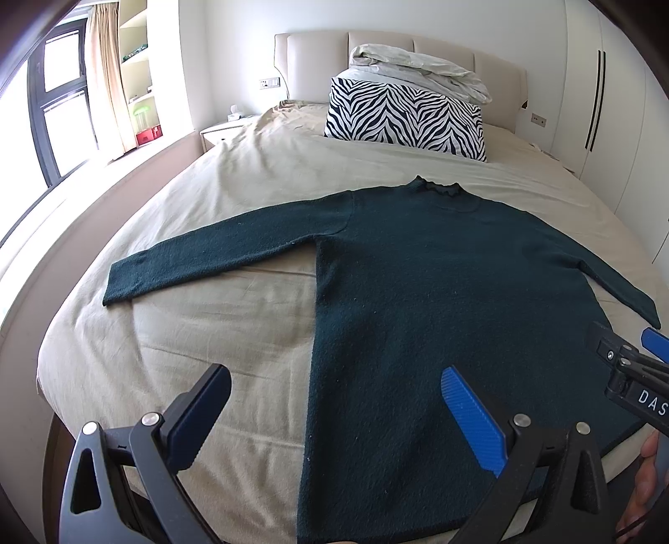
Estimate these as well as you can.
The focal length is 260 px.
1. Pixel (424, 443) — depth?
7 inches
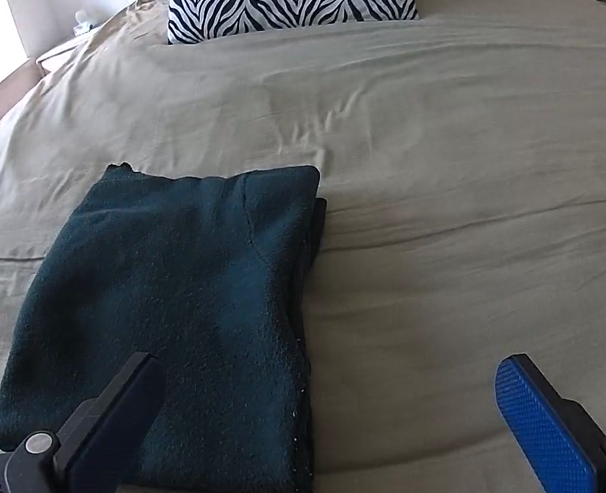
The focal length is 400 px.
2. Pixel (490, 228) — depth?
12 inches
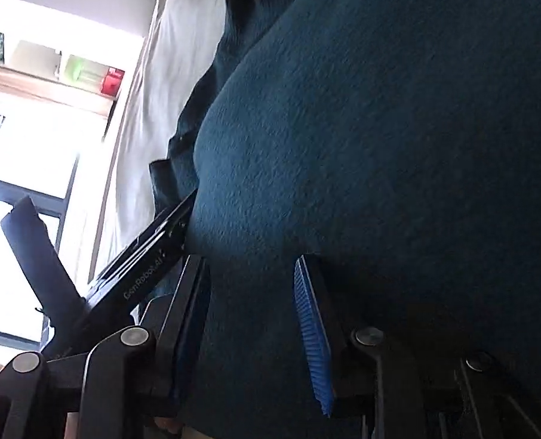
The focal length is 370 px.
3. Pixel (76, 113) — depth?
86 inches
